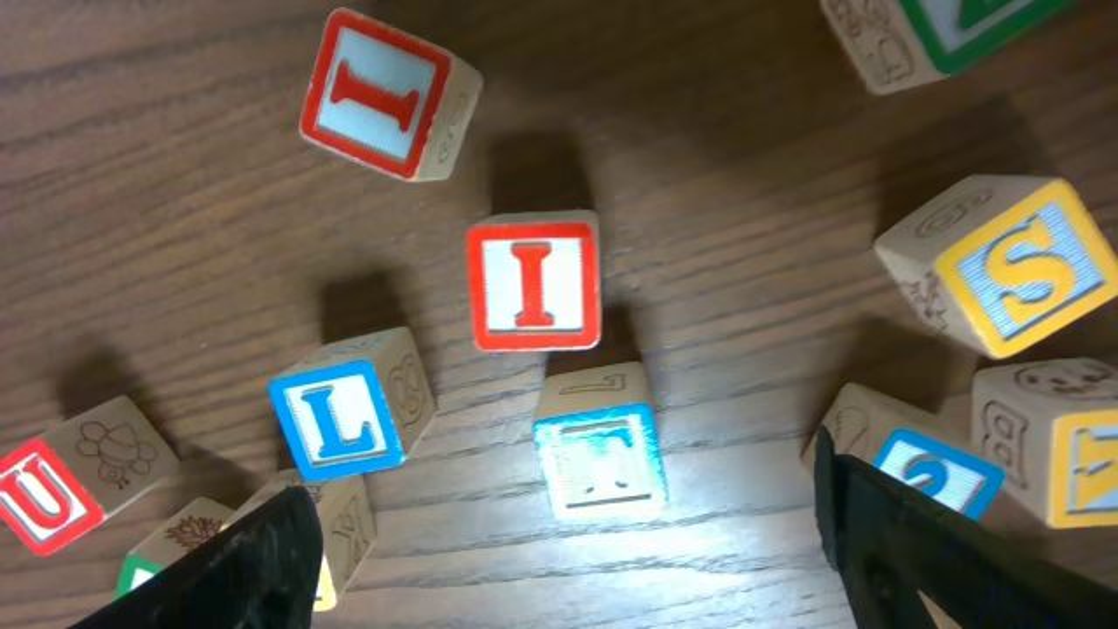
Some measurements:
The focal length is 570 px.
Suppose the blue-lettered cube located at column 351, row 393 and the red-lettered cube located at column 530, row 250 trade spots. Would the blue-lettered cube located at column 351, row 393 then be the one farther left in the image? Return JSON.
Answer:
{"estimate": "no"}
Sweeping the gripper from the image's left edge toward its right edge, which object does it meet first, the blue-lettered cube located at column 351, row 393 or the red-lettered cube located at column 530, row 250? Return JSON.
Answer:
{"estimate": "the blue-lettered cube"}
If you scatter-plot the objects' pixel coordinates on matplotlib's default y-up axes without inverting them, which of the red-lettered cube located at column 530, row 250 or the blue-lettered cube located at column 351, row 393 is plotted lower? Return JSON.
Answer:
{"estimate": "the red-lettered cube"}
